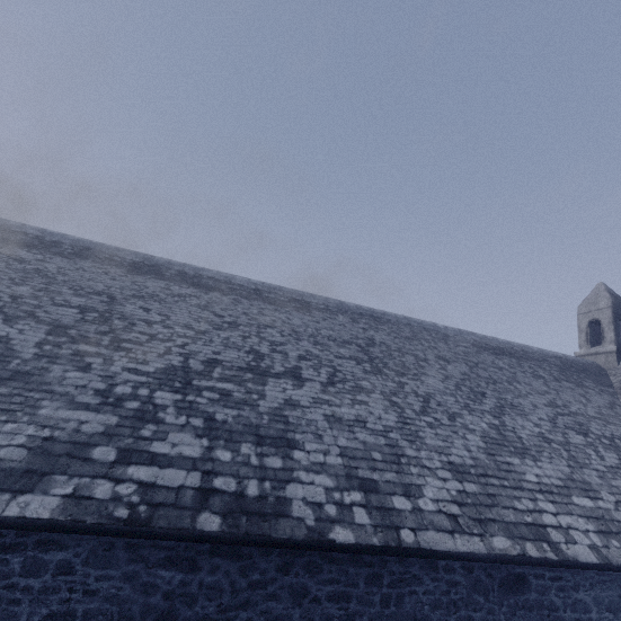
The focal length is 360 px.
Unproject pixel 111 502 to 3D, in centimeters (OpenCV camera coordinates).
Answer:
(-274, 265, 490)

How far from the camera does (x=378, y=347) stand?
1152 centimetres

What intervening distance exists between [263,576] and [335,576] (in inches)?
44.1

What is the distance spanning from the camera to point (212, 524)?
16.5 feet

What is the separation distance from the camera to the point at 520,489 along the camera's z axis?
7.60 meters

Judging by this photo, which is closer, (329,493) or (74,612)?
(74,612)

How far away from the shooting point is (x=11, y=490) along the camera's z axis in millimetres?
4652

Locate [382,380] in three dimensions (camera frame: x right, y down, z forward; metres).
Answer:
(1.97, 1.94, 9.77)

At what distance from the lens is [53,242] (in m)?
11.3

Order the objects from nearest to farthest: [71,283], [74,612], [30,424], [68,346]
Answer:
[74,612] < [30,424] < [68,346] < [71,283]

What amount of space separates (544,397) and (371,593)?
935cm

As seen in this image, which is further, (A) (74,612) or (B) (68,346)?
(B) (68,346)

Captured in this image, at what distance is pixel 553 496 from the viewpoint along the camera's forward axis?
304 inches

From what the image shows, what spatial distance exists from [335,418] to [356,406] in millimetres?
816

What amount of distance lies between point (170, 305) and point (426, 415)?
7.45m

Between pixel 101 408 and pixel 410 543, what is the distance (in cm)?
565

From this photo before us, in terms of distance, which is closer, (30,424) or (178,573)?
(178,573)

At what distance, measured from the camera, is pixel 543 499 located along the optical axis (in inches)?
297

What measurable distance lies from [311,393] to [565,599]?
5.94m

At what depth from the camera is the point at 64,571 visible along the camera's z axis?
4549 mm

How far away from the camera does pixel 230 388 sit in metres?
7.69

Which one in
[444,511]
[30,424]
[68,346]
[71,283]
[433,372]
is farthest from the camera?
[433,372]

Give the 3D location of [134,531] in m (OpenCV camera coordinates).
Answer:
(-2.33, 2.95, 4.71)
